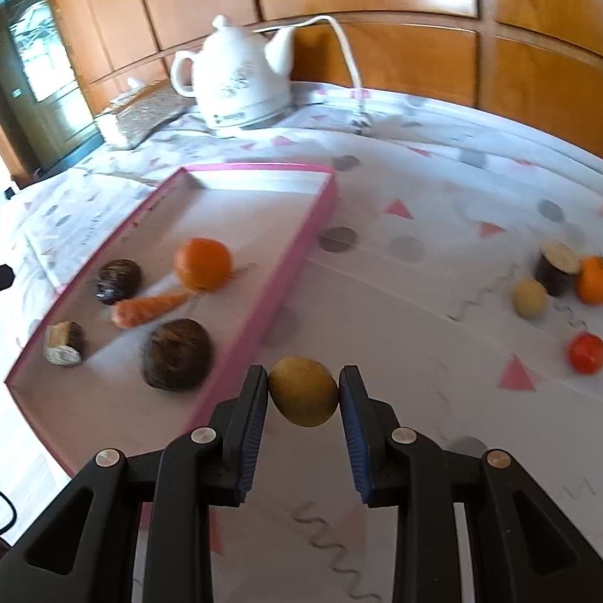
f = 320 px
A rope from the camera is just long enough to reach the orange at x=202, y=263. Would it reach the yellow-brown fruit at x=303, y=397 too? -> yes
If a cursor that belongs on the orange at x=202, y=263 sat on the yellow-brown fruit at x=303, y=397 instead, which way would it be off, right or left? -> right
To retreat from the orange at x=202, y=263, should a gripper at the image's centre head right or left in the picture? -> right
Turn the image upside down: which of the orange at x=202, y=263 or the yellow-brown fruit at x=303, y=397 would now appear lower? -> the orange
